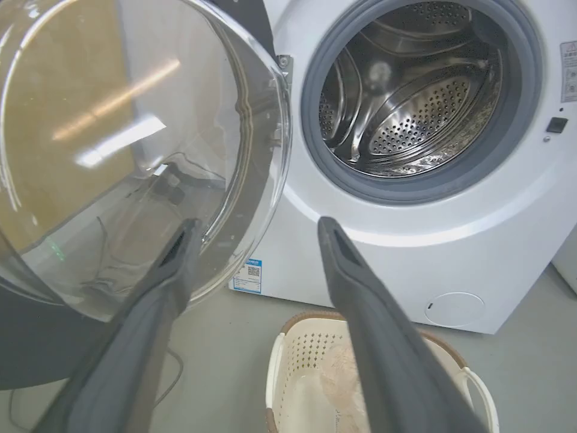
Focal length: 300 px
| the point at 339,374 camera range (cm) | 44 |
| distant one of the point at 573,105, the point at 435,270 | point at 435,270 |
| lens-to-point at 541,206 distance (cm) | 49 |
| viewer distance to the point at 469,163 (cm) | 50 |
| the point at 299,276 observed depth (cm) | 65 |
